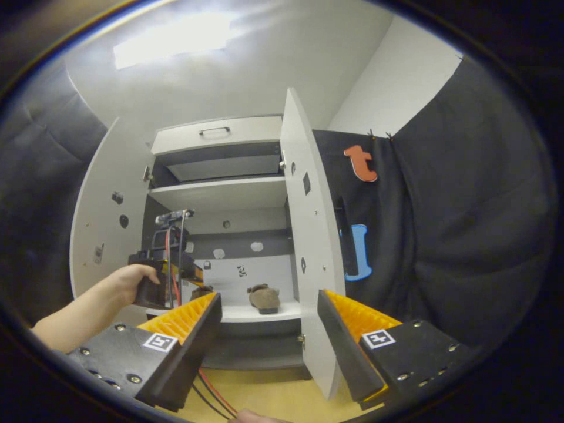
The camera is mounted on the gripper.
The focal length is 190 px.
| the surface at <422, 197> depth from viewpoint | 32.7 in. |
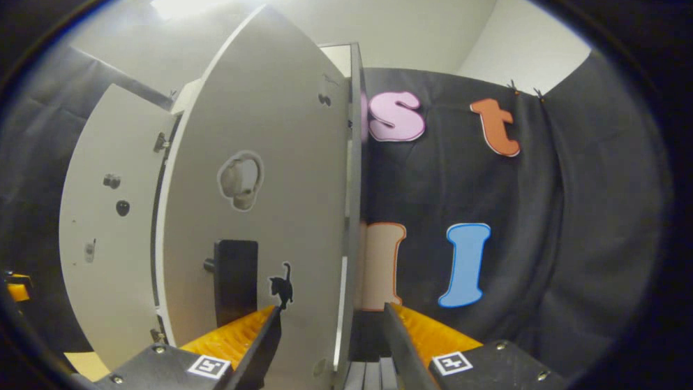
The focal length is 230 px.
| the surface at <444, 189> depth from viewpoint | 25.0 in. |
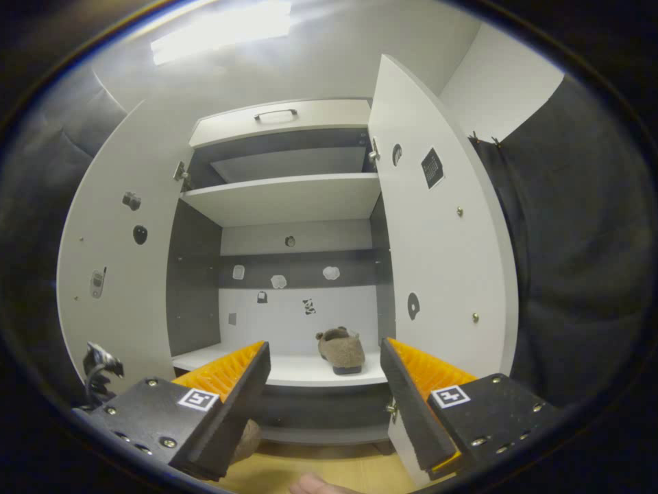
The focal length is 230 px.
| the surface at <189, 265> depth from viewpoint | 18.7 in. |
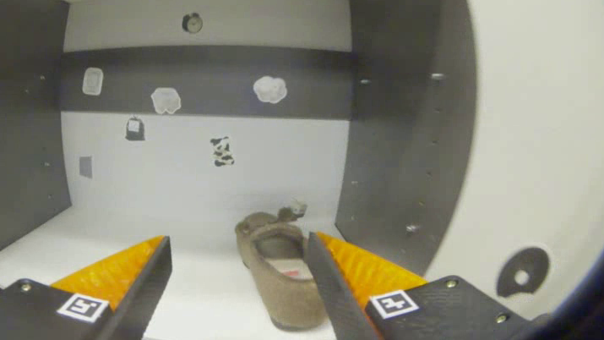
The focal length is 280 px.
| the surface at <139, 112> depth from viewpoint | 13.6 in. |
